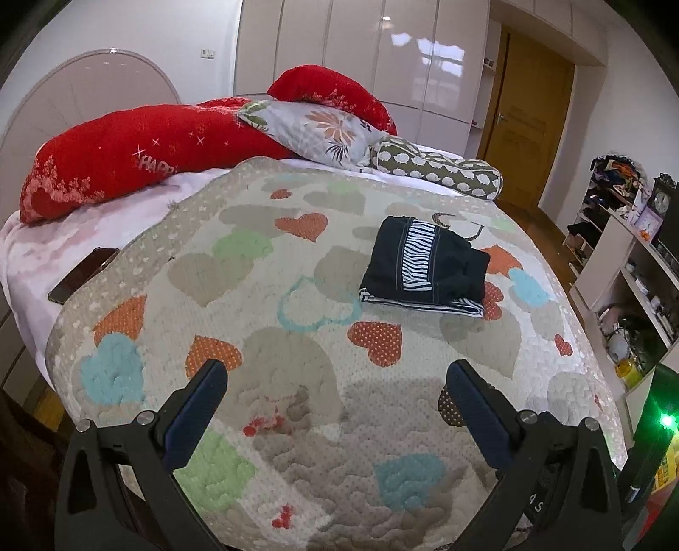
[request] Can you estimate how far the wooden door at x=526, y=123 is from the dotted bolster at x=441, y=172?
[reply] 2.474 m
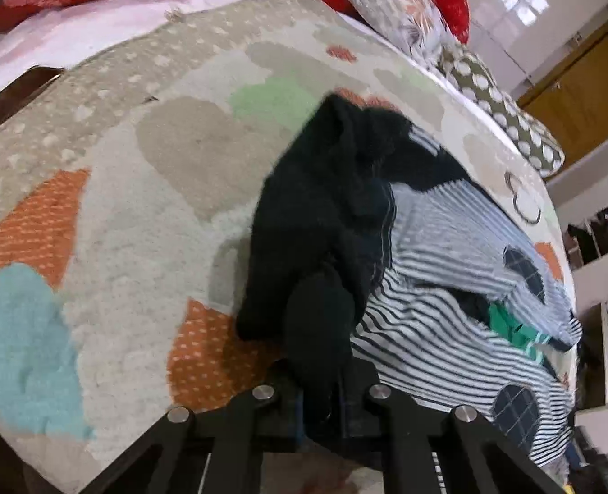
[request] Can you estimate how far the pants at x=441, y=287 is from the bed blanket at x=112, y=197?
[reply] 0.221 m
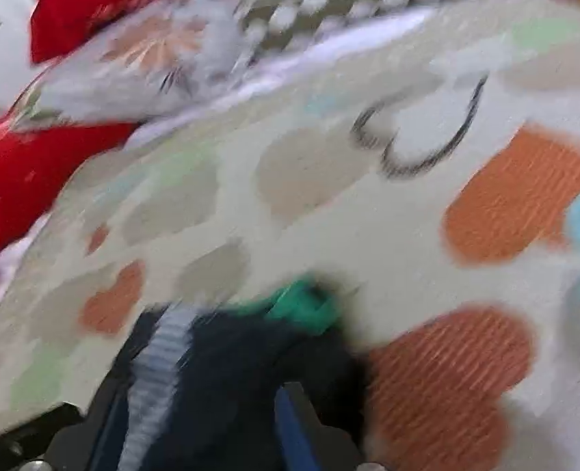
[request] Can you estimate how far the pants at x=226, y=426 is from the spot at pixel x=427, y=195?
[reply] 0.187 m
